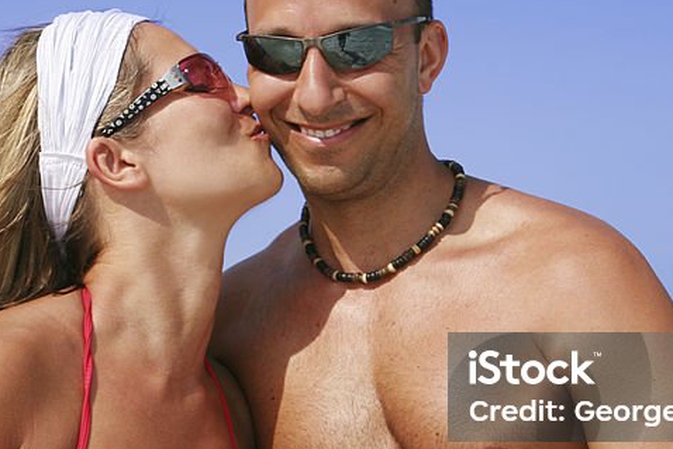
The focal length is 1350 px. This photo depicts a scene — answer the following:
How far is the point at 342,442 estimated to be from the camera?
10.4 feet

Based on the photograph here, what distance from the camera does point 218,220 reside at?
114 inches

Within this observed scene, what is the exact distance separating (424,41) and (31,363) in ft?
4.34

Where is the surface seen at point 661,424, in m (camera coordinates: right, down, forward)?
(0.67, 0.41, 2.80)

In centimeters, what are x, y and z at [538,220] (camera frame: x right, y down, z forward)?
(46, -1, 312)

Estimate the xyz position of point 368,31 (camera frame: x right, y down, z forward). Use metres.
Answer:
(0.07, -0.44, 3.10)

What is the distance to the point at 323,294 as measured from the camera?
3.33 meters

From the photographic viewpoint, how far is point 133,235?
2812mm

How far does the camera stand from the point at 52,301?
2707 millimetres

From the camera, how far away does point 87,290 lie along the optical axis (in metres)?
2.78

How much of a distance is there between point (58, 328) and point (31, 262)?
0.28 m

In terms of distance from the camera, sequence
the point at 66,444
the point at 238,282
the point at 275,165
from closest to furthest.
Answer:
the point at 66,444 < the point at 275,165 < the point at 238,282

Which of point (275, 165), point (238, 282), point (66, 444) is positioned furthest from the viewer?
point (238, 282)

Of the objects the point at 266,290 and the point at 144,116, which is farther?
the point at 266,290

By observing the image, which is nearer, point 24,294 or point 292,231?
point 24,294

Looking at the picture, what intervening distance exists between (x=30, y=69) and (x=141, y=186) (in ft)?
1.10

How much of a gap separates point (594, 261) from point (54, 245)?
1.17 m

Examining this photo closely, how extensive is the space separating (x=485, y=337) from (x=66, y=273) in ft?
3.08

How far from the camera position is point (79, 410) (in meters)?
2.58

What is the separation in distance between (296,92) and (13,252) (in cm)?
73

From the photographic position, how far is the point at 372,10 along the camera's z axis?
3.11m

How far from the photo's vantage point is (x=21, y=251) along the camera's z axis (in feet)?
9.36
